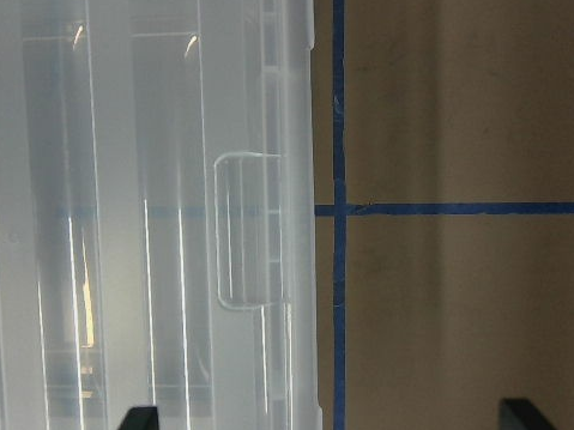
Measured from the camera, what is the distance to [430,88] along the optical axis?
0.470 metres

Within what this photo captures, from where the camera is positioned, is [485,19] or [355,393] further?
[355,393]

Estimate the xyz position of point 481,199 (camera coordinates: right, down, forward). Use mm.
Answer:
(168, -13, 477)

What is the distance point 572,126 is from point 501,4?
11.9 centimetres

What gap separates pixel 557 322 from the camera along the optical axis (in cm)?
48.5

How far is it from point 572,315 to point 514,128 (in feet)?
0.563

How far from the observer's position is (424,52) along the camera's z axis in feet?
1.534

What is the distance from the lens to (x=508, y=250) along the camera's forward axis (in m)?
0.481

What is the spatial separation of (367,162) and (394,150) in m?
0.026

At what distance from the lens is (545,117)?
1.539 ft

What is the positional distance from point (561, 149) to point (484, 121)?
7.0cm

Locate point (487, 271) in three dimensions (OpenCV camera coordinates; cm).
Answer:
(17.5, 4.9, 48.3)

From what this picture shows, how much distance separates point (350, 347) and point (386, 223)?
11.6cm

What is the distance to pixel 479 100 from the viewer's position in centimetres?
47.0

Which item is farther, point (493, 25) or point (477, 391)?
point (477, 391)

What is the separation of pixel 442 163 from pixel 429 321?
0.457 feet

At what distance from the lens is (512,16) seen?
0.462 m

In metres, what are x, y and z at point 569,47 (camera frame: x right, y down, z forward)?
(0.238, -0.141, 0.463)

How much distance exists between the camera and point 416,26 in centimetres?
46.6

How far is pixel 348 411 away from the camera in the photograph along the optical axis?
499 mm
